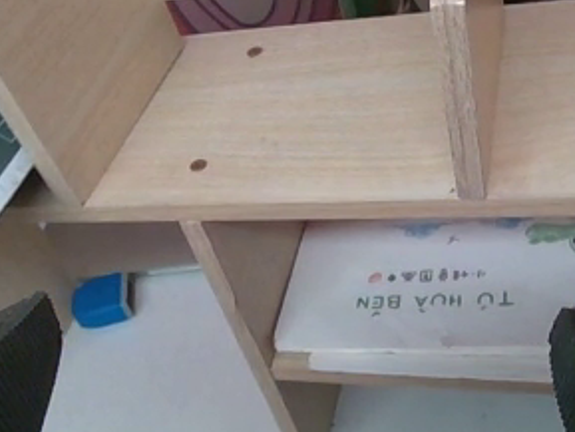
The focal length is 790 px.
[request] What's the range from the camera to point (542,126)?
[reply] Approximately 333 mm.
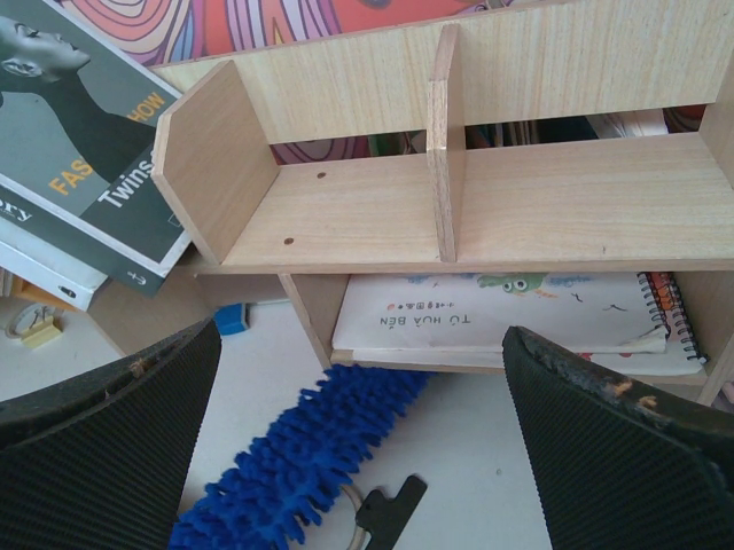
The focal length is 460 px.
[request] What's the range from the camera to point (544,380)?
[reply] Approximately 117 mm.
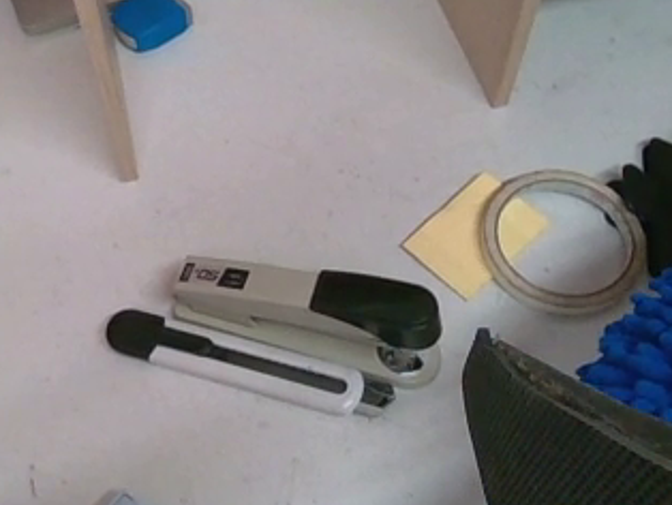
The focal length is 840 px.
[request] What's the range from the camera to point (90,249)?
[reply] Approximately 512 mm.
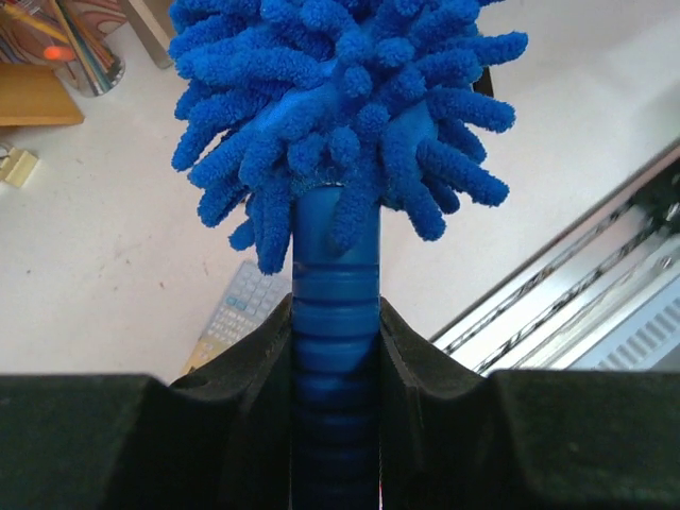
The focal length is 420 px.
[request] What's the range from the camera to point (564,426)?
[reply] Approximately 32 mm.
